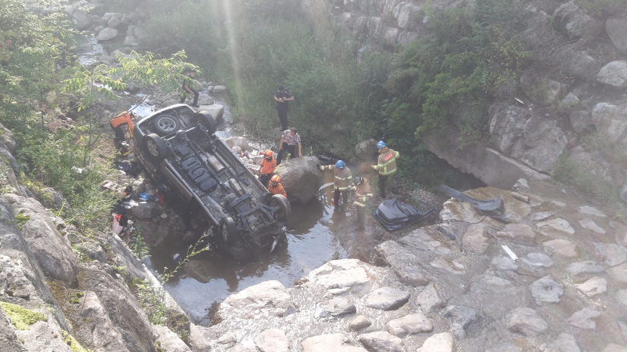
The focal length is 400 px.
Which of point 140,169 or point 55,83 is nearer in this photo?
point 55,83

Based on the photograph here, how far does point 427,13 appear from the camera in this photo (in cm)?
1005

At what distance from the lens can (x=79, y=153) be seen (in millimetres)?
6571

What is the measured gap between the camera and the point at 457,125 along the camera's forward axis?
9119 mm

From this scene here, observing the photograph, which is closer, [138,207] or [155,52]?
[138,207]

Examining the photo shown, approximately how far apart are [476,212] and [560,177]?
170 cm

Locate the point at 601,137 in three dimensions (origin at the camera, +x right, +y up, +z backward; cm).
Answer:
(484, 65, -689)

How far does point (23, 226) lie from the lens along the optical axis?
2899 mm

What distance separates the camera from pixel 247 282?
6.74m

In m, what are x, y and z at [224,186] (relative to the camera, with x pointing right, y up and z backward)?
(-1.61, -0.20, -7.29)

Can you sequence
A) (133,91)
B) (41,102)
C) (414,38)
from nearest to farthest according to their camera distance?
(41,102) → (414,38) → (133,91)

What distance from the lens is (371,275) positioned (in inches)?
235

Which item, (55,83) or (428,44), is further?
(428,44)

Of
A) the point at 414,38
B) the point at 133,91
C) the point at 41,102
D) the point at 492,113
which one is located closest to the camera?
the point at 41,102

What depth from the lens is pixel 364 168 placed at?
1008 cm

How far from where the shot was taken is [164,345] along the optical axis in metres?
3.22

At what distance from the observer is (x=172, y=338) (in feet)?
10.9

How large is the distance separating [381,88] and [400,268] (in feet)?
20.7

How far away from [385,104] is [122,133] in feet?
21.8

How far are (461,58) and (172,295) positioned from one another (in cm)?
744

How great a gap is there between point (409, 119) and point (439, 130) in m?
0.96

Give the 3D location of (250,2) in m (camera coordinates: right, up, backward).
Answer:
(-2.46, 6.74, -15.75)

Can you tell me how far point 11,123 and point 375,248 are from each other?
615cm
